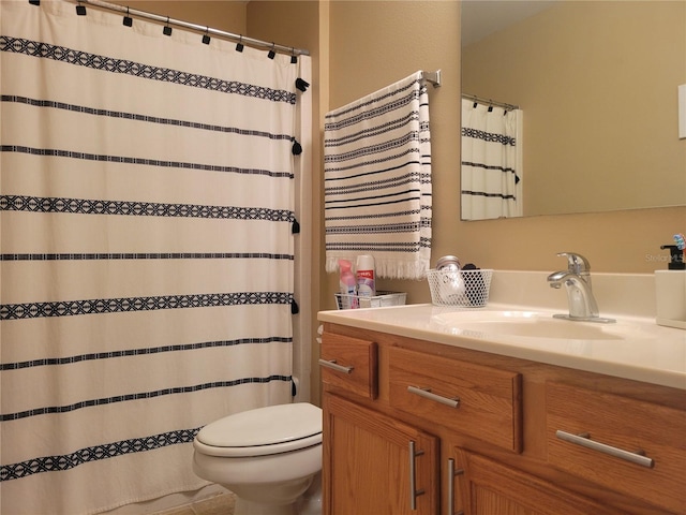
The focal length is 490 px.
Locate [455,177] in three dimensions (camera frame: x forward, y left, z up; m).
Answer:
(1.54, -0.35, 0.25)

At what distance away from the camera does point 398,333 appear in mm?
997

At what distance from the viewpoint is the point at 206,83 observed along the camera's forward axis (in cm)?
195

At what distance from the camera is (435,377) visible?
90 cm

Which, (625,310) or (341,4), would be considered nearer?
(625,310)

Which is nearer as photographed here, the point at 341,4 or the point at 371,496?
the point at 371,496

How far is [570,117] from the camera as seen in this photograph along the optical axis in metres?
1.23

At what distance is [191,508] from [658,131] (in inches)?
79.1

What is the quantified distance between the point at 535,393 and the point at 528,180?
0.74 metres

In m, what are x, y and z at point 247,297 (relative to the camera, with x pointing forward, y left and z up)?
(2.02, 0.40, -0.17)

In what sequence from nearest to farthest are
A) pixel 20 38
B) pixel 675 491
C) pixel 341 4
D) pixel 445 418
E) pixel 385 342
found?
pixel 675 491, pixel 445 418, pixel 385 342, pixel 20 38, pixel 341 4

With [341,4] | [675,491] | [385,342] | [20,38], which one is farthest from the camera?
[341,4]

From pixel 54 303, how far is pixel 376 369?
4.05 feet

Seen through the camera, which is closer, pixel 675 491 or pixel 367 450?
pixel 675 491

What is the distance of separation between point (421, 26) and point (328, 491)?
148cm

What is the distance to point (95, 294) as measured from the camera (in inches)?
68.7

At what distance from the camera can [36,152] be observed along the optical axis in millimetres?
1650

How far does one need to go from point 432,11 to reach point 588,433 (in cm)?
144

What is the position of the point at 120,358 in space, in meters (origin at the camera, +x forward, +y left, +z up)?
(1.79, 0.82, -0.37)

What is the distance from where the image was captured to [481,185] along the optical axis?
56.8 inches

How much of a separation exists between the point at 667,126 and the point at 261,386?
168 cm

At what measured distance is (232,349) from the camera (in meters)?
2.00

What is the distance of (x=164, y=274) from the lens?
6.12 feet
